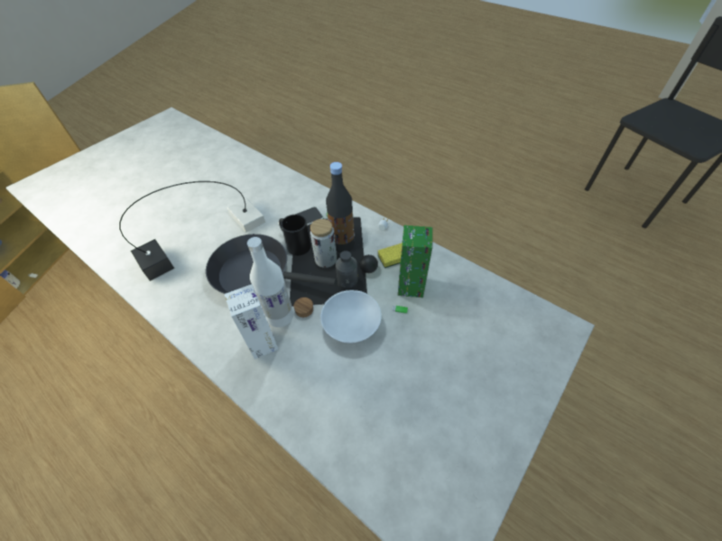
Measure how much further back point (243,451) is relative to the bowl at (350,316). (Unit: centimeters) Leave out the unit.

38.6

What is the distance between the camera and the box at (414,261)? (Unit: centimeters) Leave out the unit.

97.1

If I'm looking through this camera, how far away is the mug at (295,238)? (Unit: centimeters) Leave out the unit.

113.8

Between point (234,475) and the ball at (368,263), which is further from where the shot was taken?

point (234,475)

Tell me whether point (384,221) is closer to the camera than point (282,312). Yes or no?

no

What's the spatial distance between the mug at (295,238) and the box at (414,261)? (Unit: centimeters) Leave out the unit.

37.9

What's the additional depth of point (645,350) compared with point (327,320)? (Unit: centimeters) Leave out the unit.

63.4

